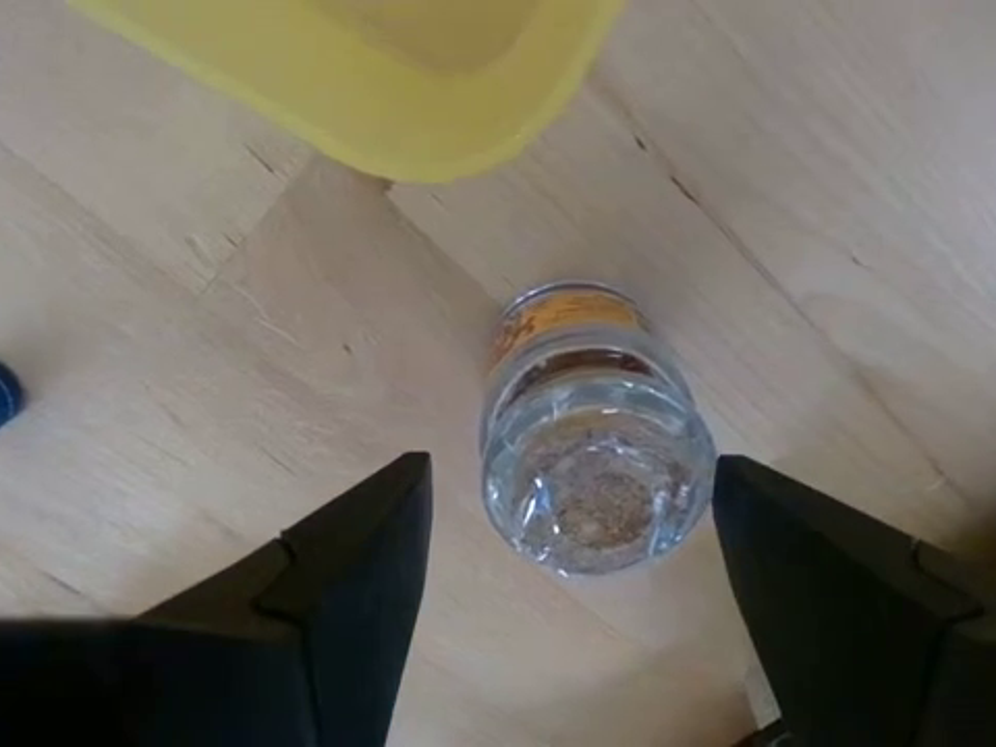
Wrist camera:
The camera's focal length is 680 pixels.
Prompt: Is the gripper going to be short of the orange label at pixel column 569, row 312 even after moving 2.4 cm in the direction it points?
A: Yes
B: No
Response: A: Yes

